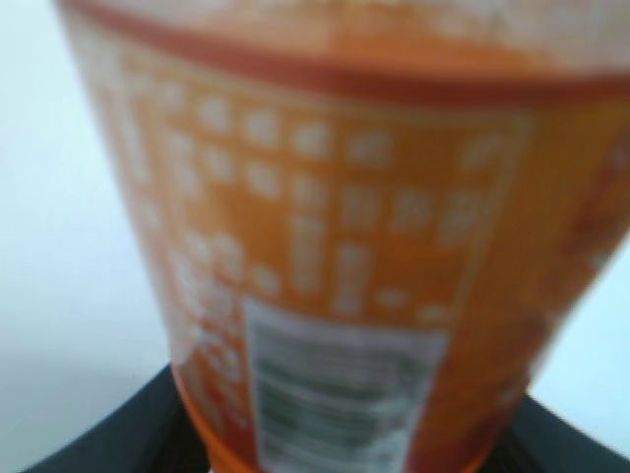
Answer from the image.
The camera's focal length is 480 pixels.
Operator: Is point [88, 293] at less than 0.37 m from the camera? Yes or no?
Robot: Yes
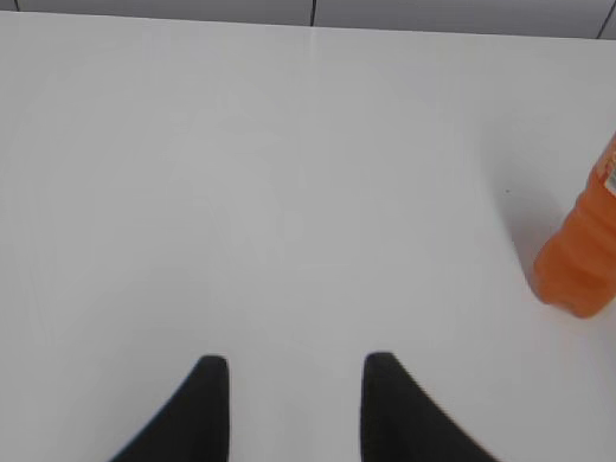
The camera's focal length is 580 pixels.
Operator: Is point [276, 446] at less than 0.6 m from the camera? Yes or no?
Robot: Yes
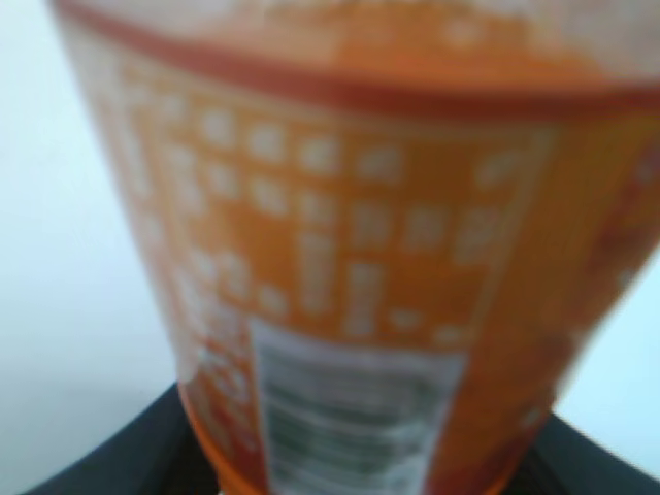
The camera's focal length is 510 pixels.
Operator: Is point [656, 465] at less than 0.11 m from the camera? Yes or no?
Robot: No
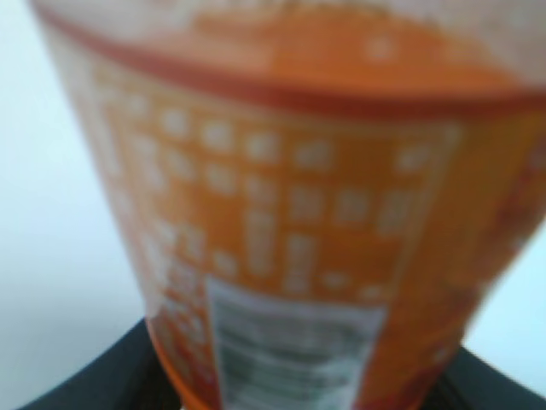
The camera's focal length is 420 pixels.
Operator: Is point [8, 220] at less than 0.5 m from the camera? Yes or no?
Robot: Yes
